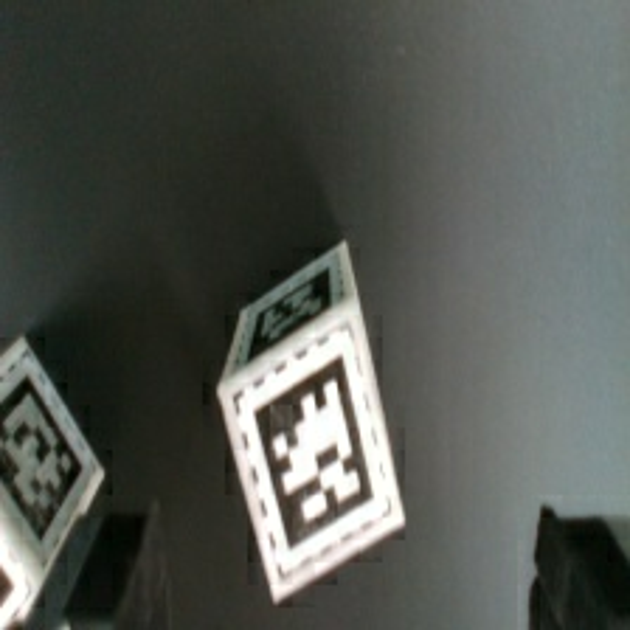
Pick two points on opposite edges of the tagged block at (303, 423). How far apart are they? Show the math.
Actual span ≈ 3.1 cm
Edge pixels: (232, 439), (380, 408)
Span in the image = √((380 − 232)² + (439 − 408)²) = 151 px
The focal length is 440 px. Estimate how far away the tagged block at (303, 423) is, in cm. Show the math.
Depth = focal length × actual span / span in the image = 440 × 3.1 / 151 = 9.0 cm
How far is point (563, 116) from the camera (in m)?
0.112
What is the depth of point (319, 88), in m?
0.111
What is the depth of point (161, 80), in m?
0.110
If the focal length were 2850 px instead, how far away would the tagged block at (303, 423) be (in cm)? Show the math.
Depth = focal length × actual span / span in the image = 2850 × 3.1 / 151 = 58.5 cm
